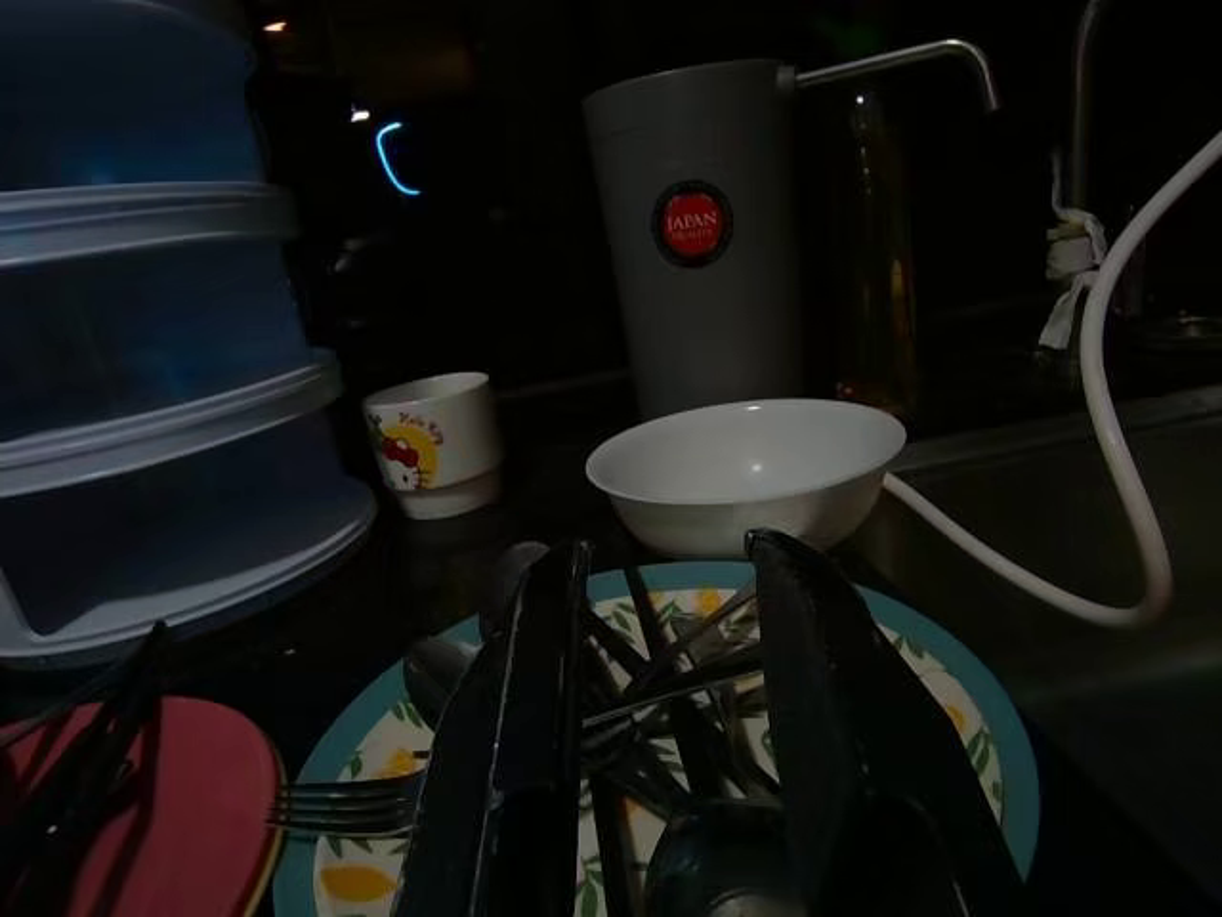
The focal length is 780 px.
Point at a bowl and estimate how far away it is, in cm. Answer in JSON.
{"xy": [795, 467], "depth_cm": 42.9}
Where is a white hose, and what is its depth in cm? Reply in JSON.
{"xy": [1156, 564], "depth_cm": 37.7}
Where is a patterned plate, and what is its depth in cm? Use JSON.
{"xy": [329, 877], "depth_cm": 20.1}
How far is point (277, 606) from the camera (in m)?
0.417
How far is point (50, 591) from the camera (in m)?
0.396
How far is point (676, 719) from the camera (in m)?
0.231
